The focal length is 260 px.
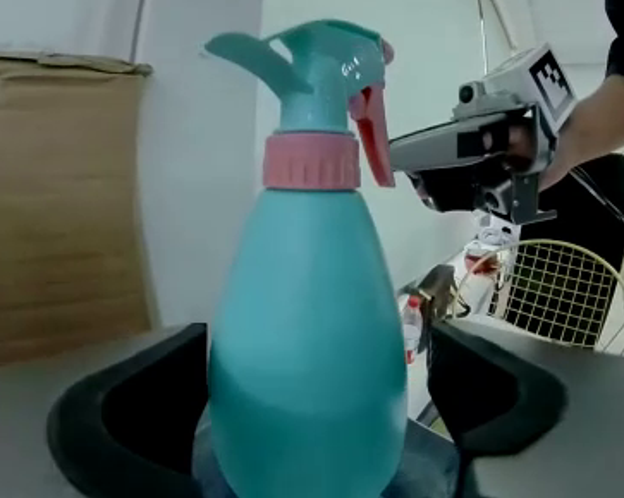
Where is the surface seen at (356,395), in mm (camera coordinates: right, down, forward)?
(12, 42, 71)

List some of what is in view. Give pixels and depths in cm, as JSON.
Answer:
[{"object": "bottle", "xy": [305, 344], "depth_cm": 6.6}]

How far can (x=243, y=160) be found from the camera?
0.20m

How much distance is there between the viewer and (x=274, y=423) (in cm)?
7.4

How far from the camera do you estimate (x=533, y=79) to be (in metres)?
0.14

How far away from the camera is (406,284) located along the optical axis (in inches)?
37.33

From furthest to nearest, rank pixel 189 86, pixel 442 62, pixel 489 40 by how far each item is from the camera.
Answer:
1. pixel 489 40
2. pixel 442 62
3. pixel 189 86

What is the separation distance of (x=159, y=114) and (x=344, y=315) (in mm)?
175

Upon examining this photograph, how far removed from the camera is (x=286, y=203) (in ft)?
0.22

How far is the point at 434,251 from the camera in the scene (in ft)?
3.66

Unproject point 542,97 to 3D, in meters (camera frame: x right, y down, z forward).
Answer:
(0.185, -0.112, 0.139)

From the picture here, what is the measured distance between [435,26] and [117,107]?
115.6 cm

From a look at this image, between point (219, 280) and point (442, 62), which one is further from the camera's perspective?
point (442, 62)

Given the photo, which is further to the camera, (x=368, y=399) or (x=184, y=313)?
(x=184, y=313)

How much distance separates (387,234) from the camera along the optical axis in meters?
0.77

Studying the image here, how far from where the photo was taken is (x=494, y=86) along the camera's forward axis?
0.17 m

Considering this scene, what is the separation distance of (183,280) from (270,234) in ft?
0.52
